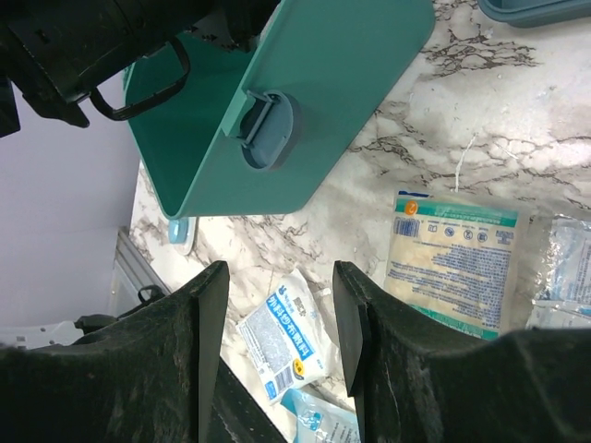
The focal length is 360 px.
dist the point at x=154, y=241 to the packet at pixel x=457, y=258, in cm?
About 49.9 centimeters.
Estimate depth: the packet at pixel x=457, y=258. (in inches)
About 8.5 inches.
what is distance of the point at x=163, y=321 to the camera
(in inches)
About 3.3 inches.
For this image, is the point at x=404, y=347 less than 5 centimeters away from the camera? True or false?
False.
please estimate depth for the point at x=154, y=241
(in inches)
About 23.3 inches.
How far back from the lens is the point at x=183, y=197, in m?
About 0.290 meters.
